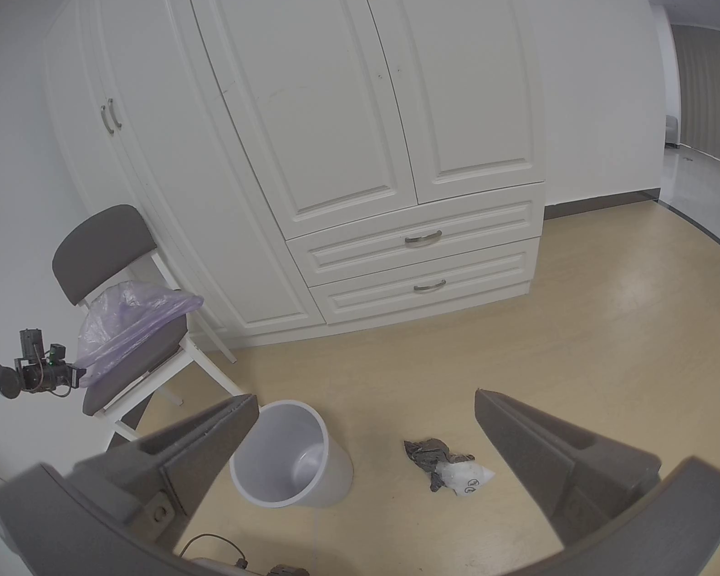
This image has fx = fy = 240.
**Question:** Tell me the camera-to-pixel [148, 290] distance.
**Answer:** 52.6 cm

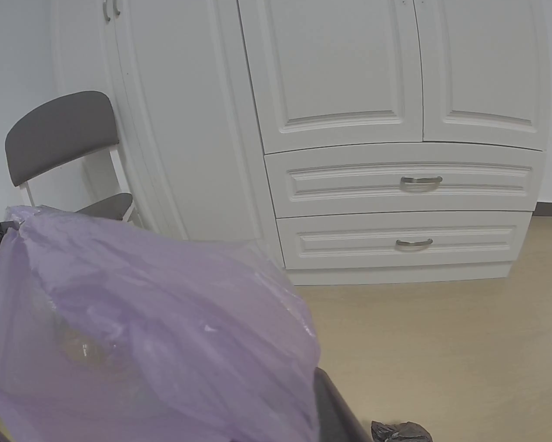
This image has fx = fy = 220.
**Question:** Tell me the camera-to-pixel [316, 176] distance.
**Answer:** 57.9 cm

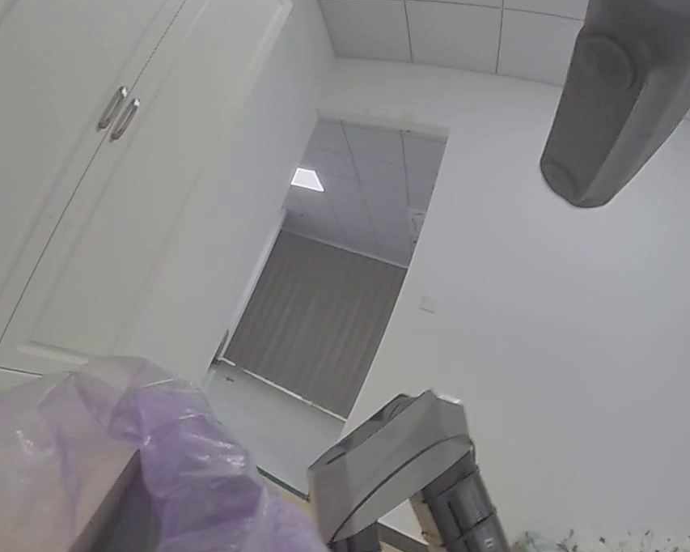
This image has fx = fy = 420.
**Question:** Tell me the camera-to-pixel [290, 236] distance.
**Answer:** 729.3 cm

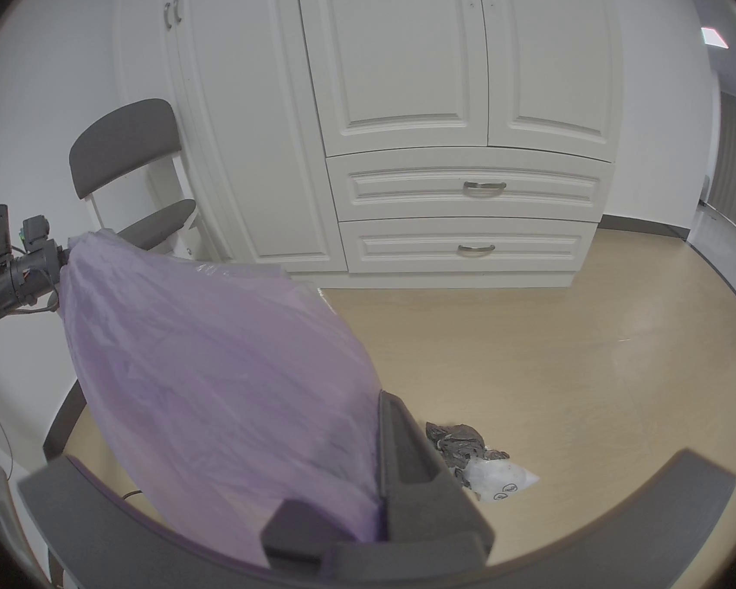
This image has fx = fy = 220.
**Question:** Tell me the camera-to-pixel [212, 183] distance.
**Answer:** 58.5 cm

